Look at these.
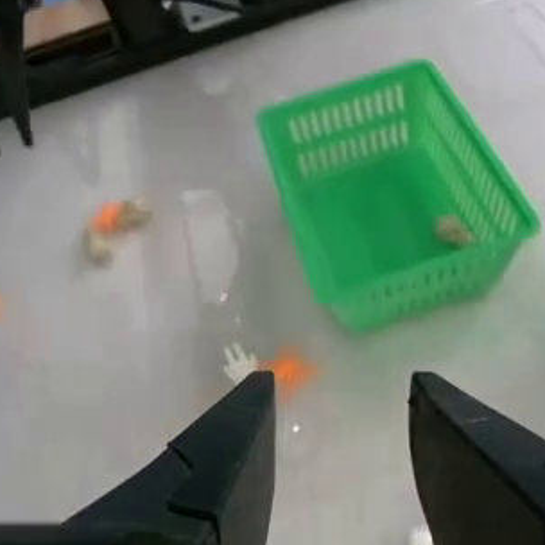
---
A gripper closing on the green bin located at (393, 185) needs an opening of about 4.6 inches.
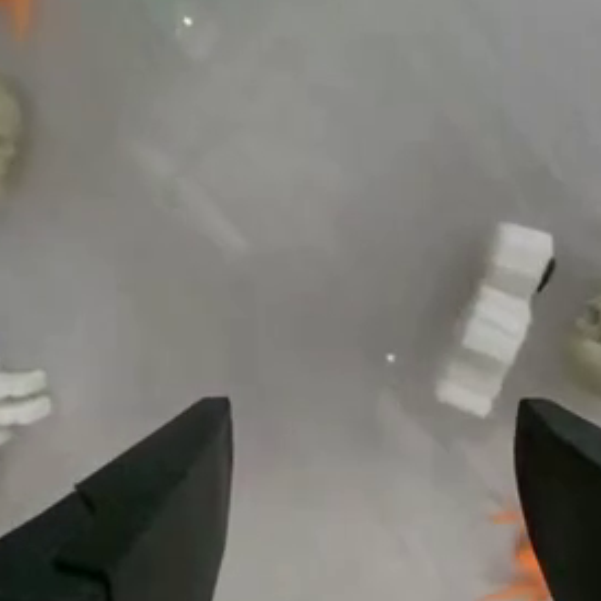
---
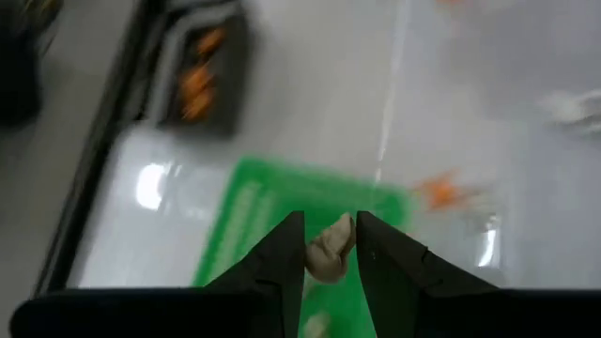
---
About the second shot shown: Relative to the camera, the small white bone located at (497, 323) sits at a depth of 5.4 inches.
